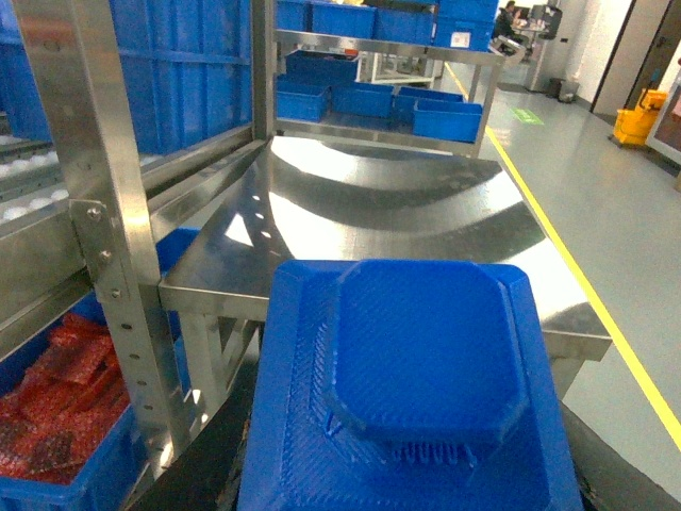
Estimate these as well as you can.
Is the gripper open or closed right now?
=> I can't tell; no fingers are clearly visible
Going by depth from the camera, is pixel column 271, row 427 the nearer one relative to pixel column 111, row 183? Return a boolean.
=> True
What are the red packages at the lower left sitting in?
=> A blue bin
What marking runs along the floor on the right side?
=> A long, straight yellow line runs along the grey floor.
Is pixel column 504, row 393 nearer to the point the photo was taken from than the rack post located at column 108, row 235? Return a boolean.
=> True
